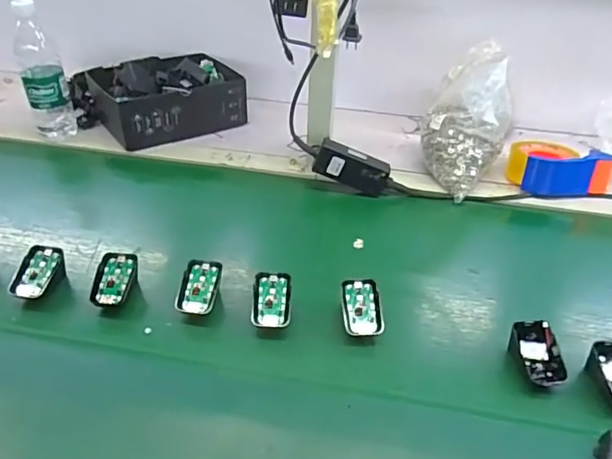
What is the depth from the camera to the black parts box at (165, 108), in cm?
97.8
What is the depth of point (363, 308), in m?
0.584
